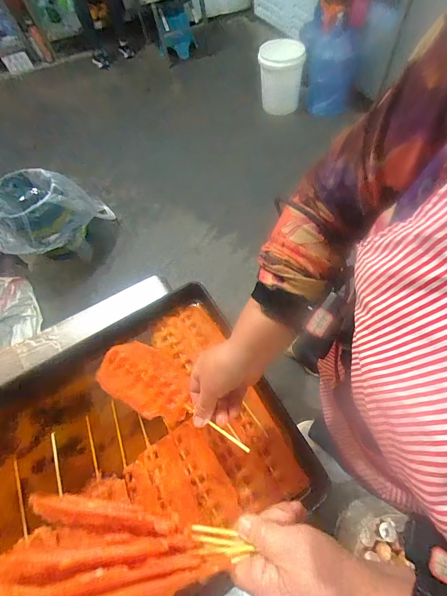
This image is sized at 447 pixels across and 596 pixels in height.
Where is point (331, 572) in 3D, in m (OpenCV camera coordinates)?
(0.093, 0.228, 0.236)

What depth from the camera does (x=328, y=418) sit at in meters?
0.410

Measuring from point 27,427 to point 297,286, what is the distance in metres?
0.501

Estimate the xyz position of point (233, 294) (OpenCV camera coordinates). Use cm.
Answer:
(7.9, -2.9, 167.1)

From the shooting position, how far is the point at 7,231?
1329 mm

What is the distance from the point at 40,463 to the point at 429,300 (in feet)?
1.931

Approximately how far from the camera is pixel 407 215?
184 millimetres

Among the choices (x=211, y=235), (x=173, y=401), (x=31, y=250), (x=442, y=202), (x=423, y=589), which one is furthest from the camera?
(x=211, y=235)

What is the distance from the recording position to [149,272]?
1711 mm

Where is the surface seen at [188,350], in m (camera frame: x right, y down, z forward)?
(-0.057, 0.092, 0.520)

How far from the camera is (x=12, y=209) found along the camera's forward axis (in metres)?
1.317

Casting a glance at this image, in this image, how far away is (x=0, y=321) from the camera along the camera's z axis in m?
1.210

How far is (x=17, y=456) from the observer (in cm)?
49.5

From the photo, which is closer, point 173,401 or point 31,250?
point 173,401

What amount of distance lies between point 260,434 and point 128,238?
1.464 metres

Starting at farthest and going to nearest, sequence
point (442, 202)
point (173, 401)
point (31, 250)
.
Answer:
point (31, 250) → point (173, 401) → point (442, 202)

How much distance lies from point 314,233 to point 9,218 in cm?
146.2

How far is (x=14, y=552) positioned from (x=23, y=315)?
100.0 centimetres

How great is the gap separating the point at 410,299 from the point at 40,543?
55.3 centimetres

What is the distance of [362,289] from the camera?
0.230 meters

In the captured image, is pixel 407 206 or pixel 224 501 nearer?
pixel 407 206

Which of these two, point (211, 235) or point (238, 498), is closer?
point (238, 498)

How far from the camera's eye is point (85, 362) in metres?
0.528
